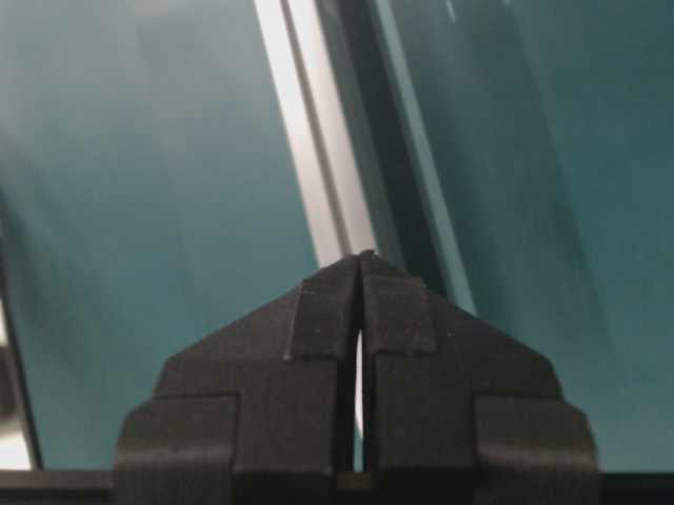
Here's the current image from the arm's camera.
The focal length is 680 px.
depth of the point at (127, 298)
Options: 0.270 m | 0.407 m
0.407 m
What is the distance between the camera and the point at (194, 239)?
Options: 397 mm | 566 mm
397 mm
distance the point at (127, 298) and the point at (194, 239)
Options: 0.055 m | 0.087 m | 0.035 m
0.055 m
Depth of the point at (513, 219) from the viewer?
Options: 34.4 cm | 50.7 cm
34.4 cm
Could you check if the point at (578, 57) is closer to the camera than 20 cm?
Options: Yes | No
No
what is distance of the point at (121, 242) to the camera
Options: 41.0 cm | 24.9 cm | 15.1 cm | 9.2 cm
41.0 cm
